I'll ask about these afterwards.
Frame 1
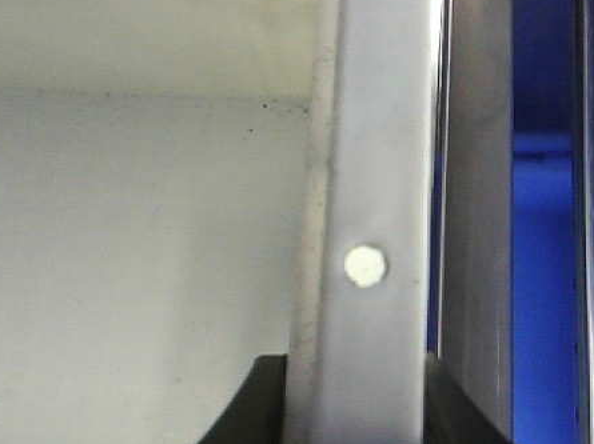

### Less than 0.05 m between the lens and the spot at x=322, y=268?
Nope

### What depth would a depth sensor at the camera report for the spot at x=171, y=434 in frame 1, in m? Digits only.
0.297

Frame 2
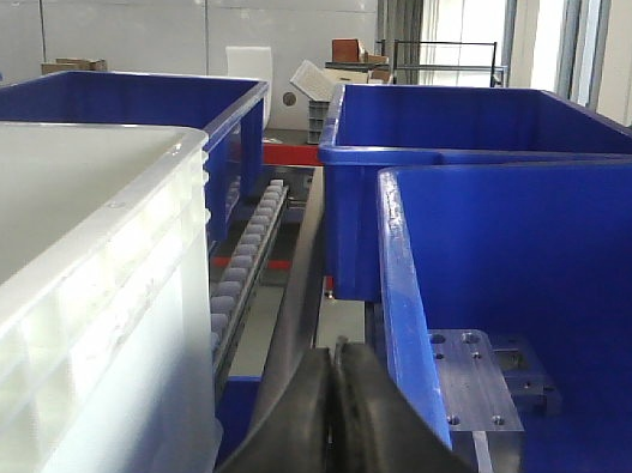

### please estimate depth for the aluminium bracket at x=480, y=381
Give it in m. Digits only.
0.430

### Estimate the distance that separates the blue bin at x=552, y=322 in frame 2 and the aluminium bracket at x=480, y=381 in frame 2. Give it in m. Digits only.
0.160

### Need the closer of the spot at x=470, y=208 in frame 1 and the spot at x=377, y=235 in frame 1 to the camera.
spot at x=377, y=235 in frame 1

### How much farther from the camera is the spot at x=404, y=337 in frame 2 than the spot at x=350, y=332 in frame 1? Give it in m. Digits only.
0.154

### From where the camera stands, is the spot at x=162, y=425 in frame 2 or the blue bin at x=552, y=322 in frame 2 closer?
spot at x=162, y=425 in frame 2

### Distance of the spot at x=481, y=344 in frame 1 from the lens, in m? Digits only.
0.291

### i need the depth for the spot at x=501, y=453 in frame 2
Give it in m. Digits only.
0.382

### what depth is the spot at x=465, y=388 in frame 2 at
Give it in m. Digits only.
0.422

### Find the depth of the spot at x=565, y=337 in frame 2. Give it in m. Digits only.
0.546

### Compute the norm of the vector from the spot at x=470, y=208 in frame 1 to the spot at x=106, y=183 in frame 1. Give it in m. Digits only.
0.182

